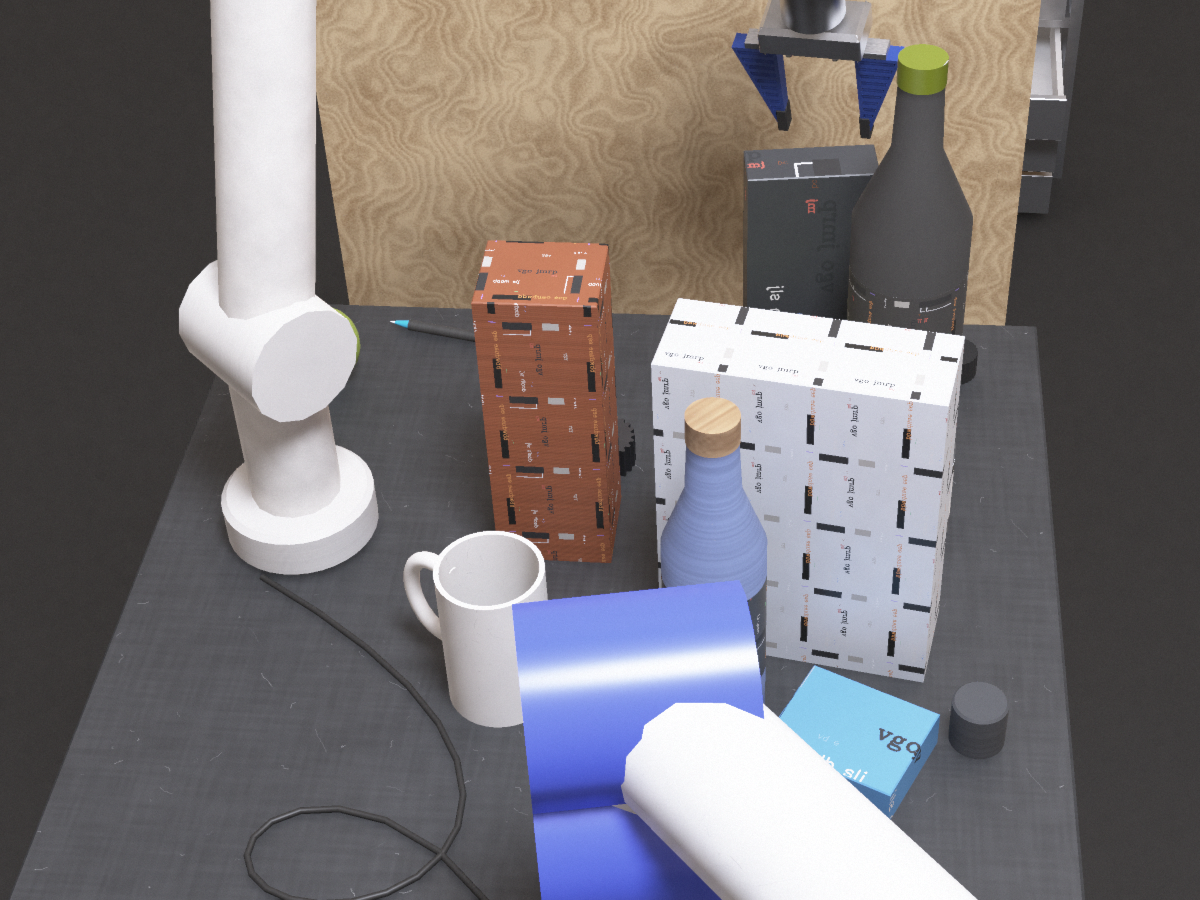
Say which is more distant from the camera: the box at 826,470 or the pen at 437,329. the pen
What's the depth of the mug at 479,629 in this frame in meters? Its depth is about 1.2 m.
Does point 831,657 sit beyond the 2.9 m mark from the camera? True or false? False
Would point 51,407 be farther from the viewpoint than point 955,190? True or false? True
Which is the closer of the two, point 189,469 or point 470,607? Point 470,607 is nearer the lens.
